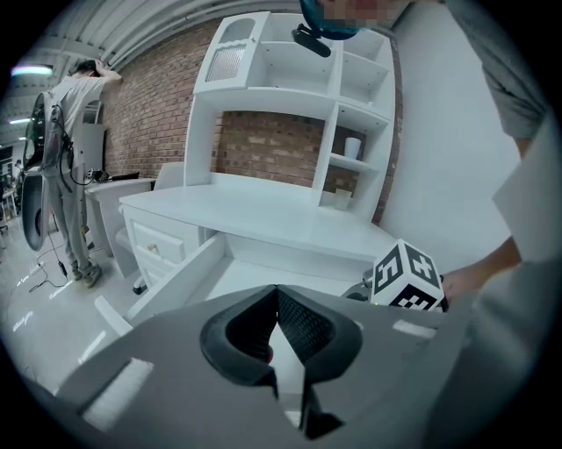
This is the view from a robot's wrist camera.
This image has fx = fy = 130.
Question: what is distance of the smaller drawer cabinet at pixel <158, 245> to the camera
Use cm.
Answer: 32.6cm.

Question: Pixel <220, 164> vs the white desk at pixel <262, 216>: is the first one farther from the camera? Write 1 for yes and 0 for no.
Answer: 1

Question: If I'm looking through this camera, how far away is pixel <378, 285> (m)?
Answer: 0.136m.

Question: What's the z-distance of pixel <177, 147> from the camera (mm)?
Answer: 864mm.

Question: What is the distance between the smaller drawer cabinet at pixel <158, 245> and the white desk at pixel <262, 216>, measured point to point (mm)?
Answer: 347mm.

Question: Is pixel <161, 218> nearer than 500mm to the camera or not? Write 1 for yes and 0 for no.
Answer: 1

